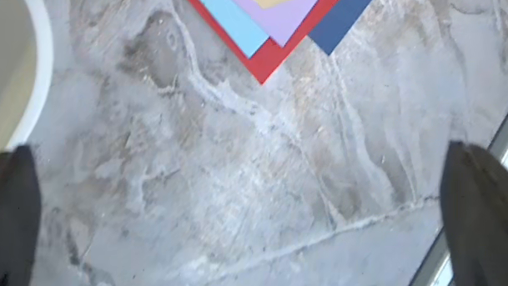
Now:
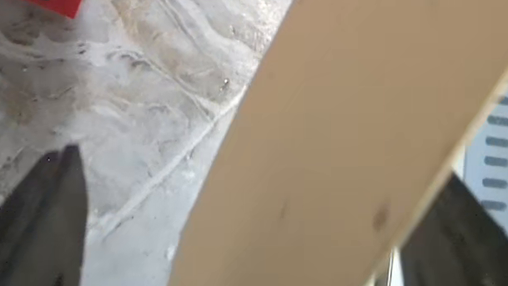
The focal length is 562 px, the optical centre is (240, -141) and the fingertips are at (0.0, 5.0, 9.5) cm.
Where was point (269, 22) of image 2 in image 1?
[416, 168]
